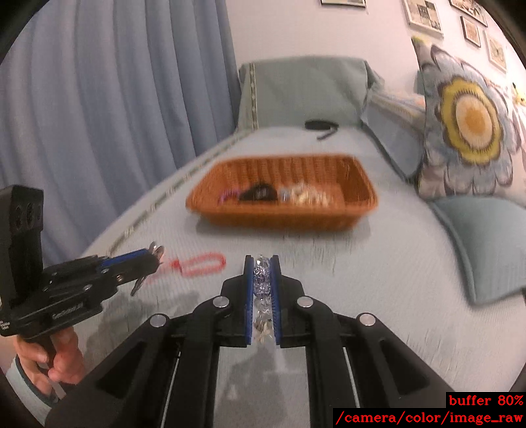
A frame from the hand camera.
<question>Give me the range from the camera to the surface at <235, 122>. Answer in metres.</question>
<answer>1.260</answer>
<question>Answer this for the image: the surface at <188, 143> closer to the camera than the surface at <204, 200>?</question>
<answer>no</answer>
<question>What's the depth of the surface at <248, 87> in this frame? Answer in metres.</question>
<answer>1.085</answer>
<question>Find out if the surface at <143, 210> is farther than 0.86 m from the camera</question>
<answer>no</answer>
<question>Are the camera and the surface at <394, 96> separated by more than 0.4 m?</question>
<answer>yes</answer>
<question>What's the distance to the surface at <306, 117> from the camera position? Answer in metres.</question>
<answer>1.055</answer>
